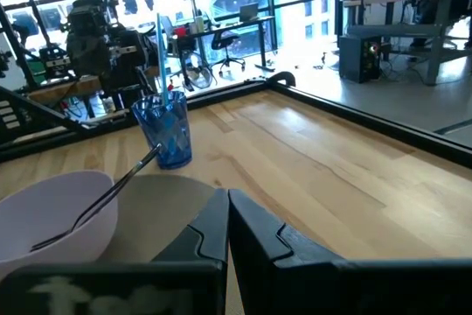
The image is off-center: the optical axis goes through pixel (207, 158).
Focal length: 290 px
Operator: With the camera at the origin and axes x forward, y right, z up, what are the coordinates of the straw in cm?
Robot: [45.0, -6.9, 15.0]
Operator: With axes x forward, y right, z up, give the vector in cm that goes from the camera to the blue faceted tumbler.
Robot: [43.4, -6.7, 5.8]
